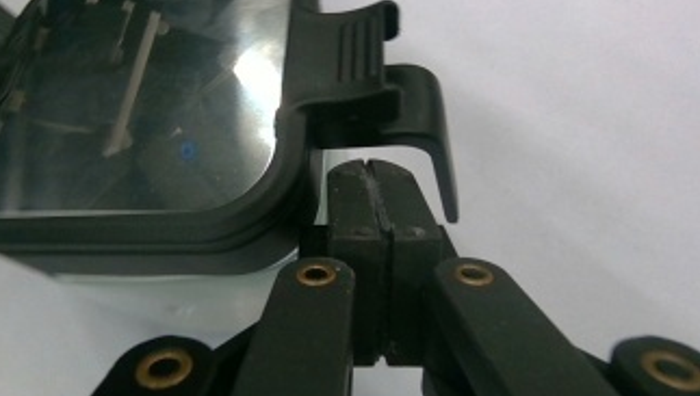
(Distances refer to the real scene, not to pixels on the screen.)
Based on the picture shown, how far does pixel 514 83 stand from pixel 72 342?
19.0cm

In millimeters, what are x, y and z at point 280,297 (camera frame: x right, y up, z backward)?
(-10, -14, -66)

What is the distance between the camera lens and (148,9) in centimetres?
11.9

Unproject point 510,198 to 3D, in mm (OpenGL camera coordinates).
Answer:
(55, 0, -165)

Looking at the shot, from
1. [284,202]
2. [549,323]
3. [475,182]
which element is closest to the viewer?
[549,323]

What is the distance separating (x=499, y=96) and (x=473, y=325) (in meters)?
0.14

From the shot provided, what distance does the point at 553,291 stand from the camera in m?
0.15

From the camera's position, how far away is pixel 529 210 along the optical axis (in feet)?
0.53

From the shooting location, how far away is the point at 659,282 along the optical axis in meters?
0.15

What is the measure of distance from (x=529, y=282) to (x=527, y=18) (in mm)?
115

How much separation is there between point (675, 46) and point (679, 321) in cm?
10.7

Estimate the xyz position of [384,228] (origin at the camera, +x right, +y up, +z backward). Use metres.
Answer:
(0.006, -0.005, -0.083)

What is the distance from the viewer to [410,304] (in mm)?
80

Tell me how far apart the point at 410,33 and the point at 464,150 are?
0.210 ft

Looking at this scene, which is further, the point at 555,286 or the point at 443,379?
the point at 555,286

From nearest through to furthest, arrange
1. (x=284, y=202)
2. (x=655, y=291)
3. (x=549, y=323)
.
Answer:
1. (x=549, y=323)
2. (x=284, y=202)
3. (x=655, y=291)

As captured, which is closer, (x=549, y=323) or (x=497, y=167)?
(x=549, y=323)

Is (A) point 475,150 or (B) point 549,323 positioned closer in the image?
(B) point 549,323

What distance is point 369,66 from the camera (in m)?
0.09

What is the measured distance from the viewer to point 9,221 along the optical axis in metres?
0.10

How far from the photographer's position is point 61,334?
0.17 m

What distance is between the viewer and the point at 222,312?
0.16 m

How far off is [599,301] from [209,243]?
117 millimetres
